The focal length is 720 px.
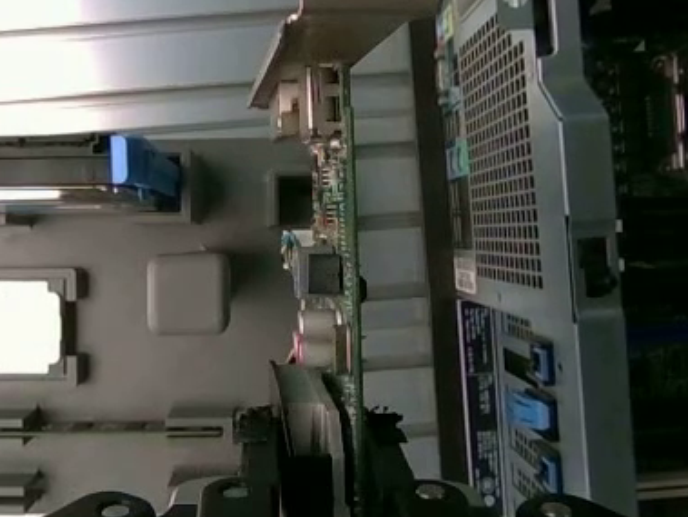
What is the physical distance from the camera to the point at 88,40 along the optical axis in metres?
0.388

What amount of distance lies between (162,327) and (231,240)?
14.4cm

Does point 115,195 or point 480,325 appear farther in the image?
point 480,325

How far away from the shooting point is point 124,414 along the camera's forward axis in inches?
15.35

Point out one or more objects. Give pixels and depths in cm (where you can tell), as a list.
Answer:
- gpu [331, 216]
- case wall [509, 133]: 28.9 cm

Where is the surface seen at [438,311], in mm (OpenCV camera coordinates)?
(50, 28, 394)

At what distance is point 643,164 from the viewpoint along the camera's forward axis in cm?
39.7

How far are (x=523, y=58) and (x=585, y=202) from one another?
0.063 m

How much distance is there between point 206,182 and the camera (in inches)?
15.42

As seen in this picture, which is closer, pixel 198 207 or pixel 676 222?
pixel 198 207

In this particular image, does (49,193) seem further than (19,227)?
No

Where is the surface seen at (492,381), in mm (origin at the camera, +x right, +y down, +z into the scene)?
(80, 67, 397)

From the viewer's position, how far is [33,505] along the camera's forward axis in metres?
0.386

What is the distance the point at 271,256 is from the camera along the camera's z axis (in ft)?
1.300

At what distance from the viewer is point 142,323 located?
390mm

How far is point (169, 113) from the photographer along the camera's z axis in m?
0.393

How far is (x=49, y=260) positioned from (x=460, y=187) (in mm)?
226

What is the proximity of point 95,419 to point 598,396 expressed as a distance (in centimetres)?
26.8
